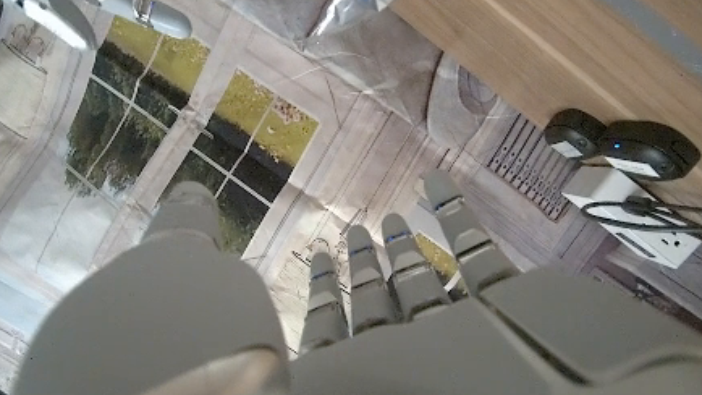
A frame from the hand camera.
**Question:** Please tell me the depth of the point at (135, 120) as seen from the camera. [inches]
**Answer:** about 20.8 inches

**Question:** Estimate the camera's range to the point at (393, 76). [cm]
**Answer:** about 51.2 centimeters

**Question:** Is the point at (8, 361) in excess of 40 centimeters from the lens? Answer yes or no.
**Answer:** yes

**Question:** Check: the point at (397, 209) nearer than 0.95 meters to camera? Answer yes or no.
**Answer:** yes

